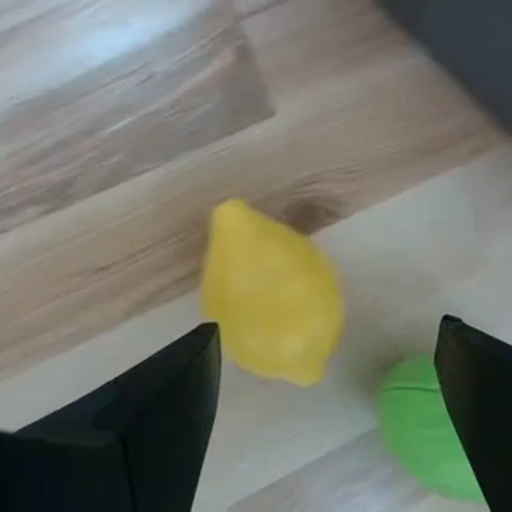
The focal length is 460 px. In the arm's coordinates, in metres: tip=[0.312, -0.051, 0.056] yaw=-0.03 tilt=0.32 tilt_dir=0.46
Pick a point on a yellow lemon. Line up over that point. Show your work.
Yellow lemon: at (268, 290)
Where the gripper would land: (293, 310)
Error right in the image ≈ -0.007 m
Error up in the image ≈ 0.006 m
Image right, in the arm's axes = (cos(yaw), sin(yaw)) = (cos(-0.03), sin(-0.03)) = (1.000, -0.030)
Image up, in the arm's axes = (-sin(yaw), cos(yaw)) = (0.030, 1.000)
Move = error right × image right + error up × image up = -0.007 × (1.000, -0.030) + 0.006 × (0.030, 1.000) = (-0.007, 0.006) m
Target = tip + move = (0.312, -0.051) + (-0.007, 0.006) = (0.305, -0.045) m
Distance to move = √((-0.007)² + 0.006²) = 0.009 m
Lined up before the move (within 0.02 m)? 0.009 < 0.02, so yes
